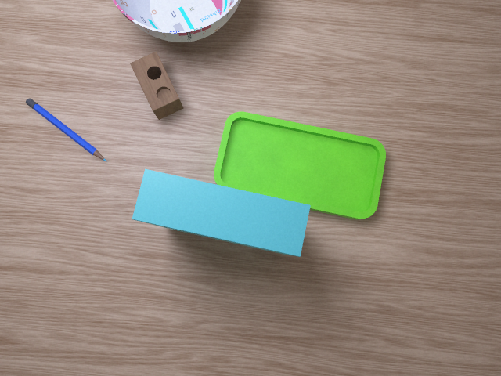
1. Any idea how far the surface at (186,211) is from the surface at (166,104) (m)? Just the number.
0.20
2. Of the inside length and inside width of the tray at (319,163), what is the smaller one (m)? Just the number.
0.09
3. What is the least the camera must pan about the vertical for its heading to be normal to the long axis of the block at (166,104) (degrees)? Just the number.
64
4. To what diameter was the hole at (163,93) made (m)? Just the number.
0.02
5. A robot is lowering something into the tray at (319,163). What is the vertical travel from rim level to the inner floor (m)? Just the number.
0.01
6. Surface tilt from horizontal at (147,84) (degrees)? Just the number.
0
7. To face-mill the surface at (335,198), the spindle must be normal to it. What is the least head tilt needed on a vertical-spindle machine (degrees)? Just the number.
0
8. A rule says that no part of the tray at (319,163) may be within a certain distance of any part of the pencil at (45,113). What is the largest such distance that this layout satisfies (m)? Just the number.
0.14
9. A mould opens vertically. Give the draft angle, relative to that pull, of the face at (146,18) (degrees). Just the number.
33
